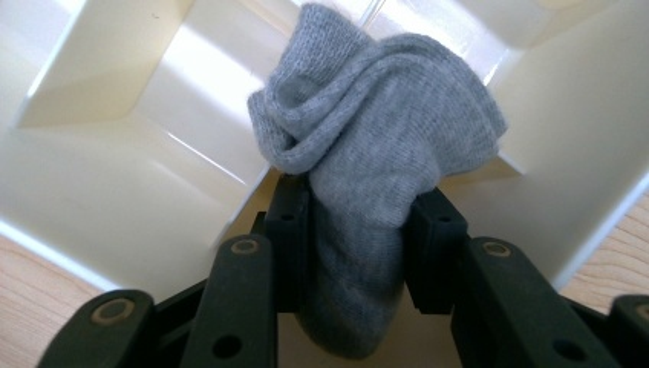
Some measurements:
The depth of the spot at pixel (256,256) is 65 mm.
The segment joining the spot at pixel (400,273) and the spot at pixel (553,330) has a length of 38 mm.
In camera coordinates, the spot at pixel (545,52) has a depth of 114 mm.
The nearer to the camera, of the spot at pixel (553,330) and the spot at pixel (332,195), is the spot at pixel (553,330).
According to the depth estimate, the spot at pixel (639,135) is 65 mm from the camera.
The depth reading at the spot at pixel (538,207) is 77 mm.
